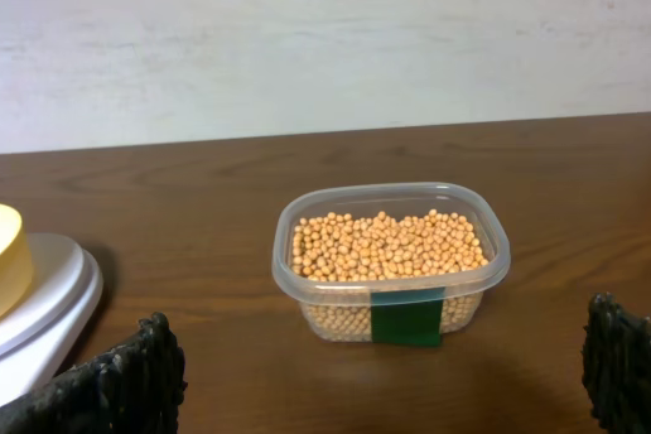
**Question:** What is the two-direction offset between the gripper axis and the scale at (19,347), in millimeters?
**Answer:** Go 235 mm to the left and 127 mm down.

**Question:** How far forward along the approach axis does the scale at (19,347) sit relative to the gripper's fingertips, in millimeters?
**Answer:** Something like 133 mm.

